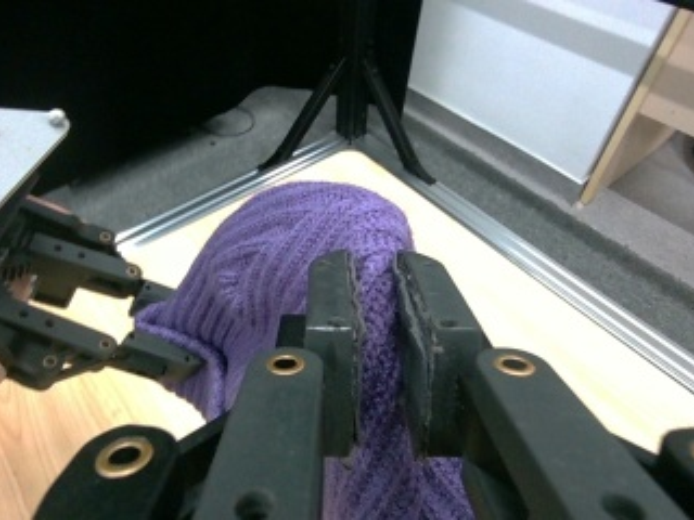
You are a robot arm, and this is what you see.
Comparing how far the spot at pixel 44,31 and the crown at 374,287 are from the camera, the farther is the spot at pixel 44,31.
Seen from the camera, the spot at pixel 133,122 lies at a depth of one thousand four hundred two millimetres.
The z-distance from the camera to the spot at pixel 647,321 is one thousand one hundred eighty-three millimetres.
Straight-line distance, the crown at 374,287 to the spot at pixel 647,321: one thousand three hundred eleven millimetres.
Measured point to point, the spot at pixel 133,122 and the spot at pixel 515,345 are one thousand three hundred forty millimetres apart.
